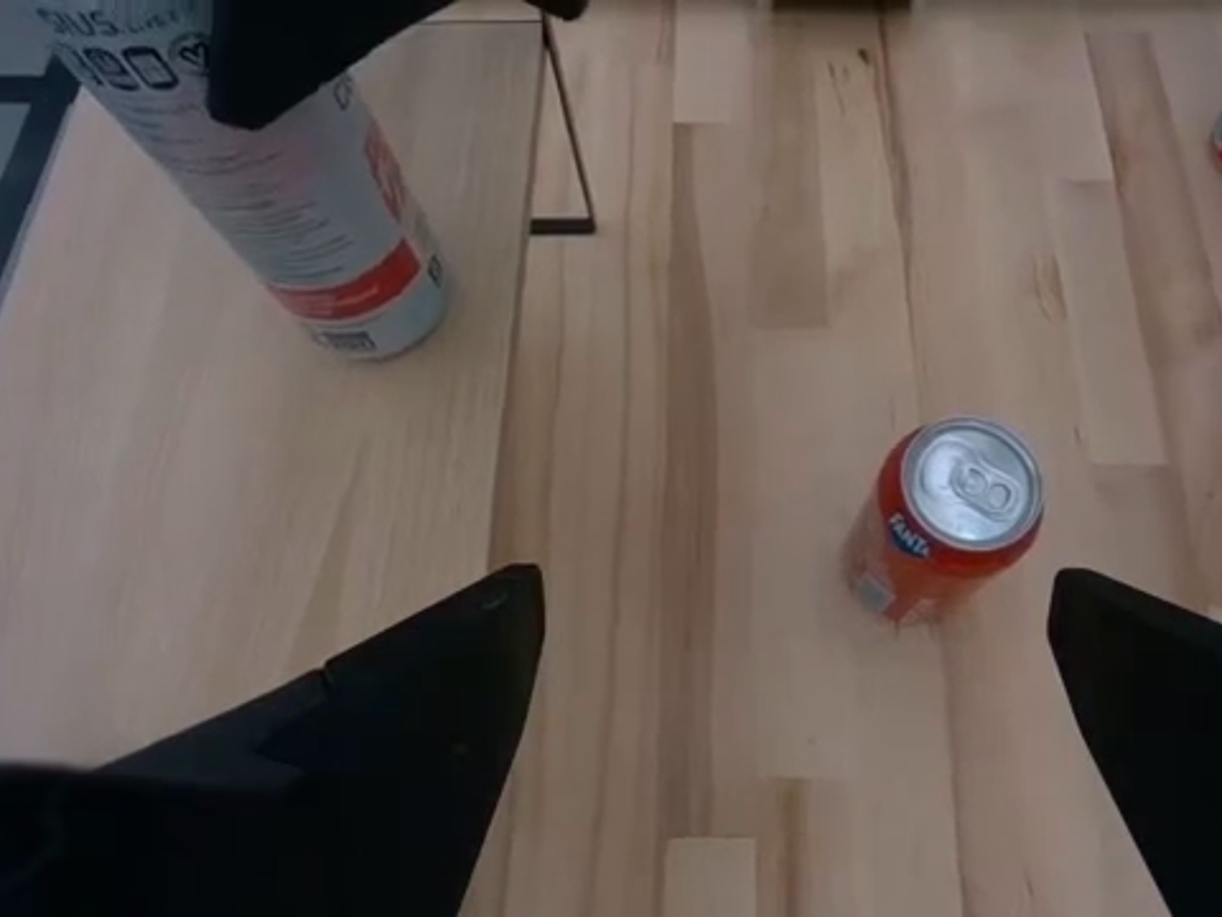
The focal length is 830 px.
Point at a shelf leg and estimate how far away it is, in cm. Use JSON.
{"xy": [566, 225], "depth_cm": 50.1}
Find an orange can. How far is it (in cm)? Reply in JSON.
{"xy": [955, 520], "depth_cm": 31.0}
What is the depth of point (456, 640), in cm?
8.1
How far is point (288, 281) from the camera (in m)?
0.26
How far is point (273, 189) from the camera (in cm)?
22.8
